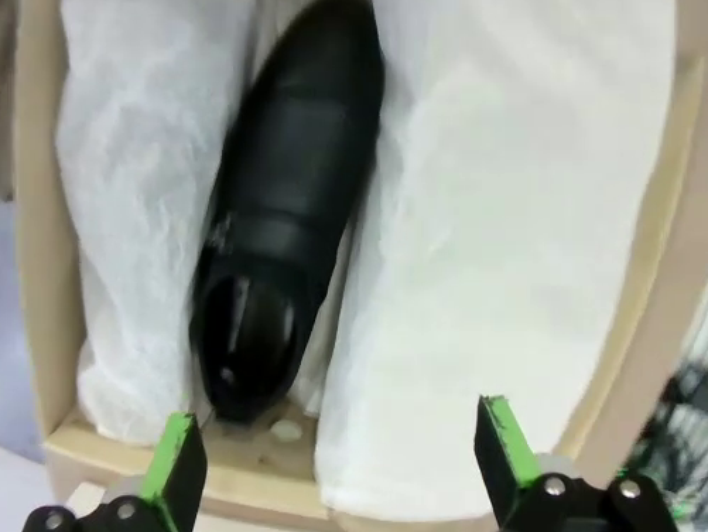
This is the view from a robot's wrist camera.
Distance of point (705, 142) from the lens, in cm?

Point (705, 142) sits about 33.8 centimetres away.

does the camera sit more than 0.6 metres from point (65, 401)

no

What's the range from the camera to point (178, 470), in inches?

The depth is 4.4 inches.

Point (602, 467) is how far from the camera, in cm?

The camera is 45.4 centimetres from point (602, 467).

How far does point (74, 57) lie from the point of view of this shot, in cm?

That's 24.2 centimetres.

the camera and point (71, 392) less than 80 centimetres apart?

yes

